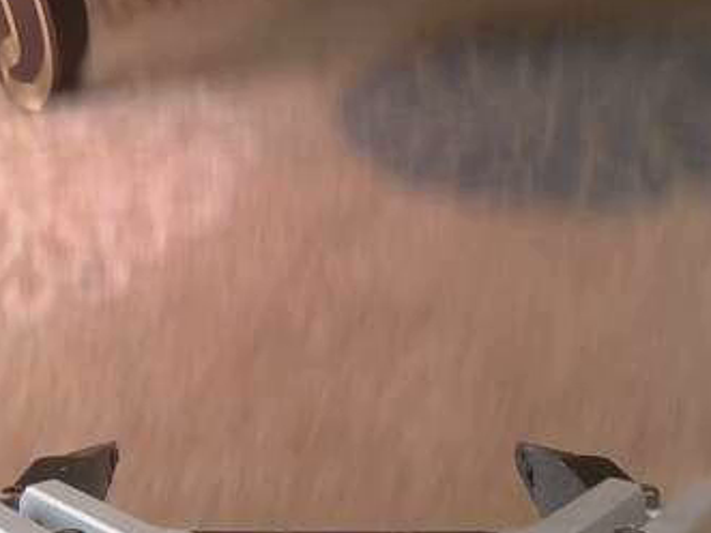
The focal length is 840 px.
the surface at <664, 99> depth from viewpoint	22.9 in
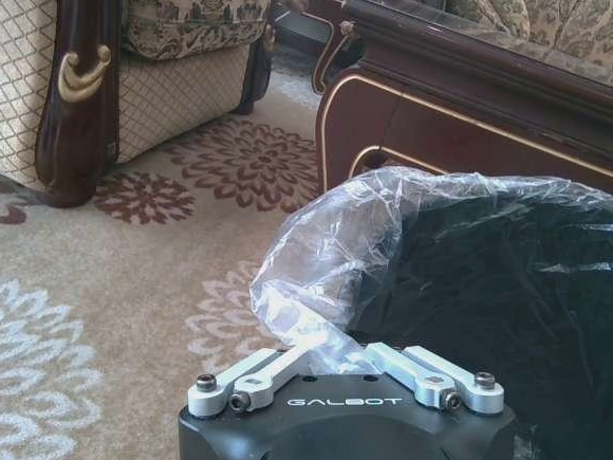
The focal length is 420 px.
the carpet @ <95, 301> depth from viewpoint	26.3 in
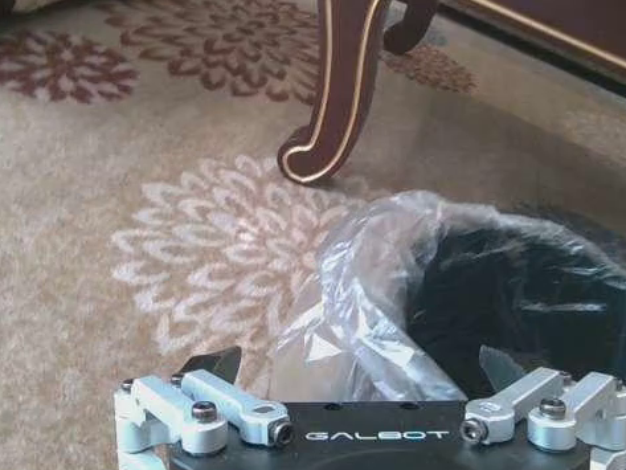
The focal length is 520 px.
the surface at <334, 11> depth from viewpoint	23.8 in
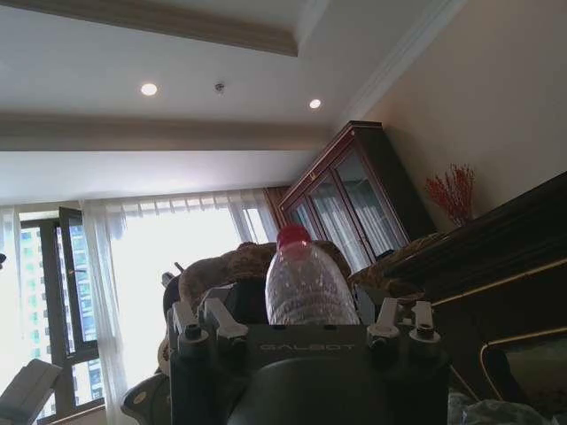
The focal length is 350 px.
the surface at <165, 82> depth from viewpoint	103.6 in
